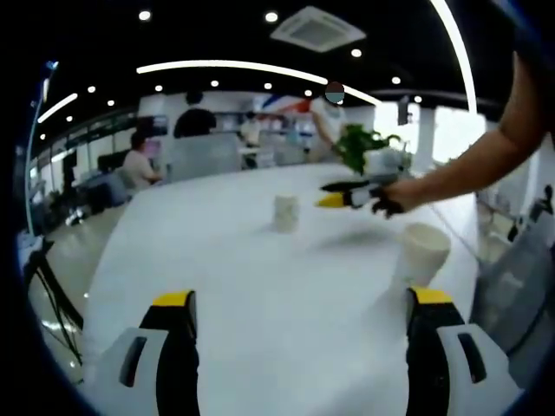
**What's the distance from my viewpoint to the white cup at <286, 205>? No need to be exact. Use a full sentence.**
The white cup at <286, 205> has a depth from the camera of 396 mm.

**Would the white cup at <286, 205> make it through a 30 mm-wide passage? Yes or no?**
No

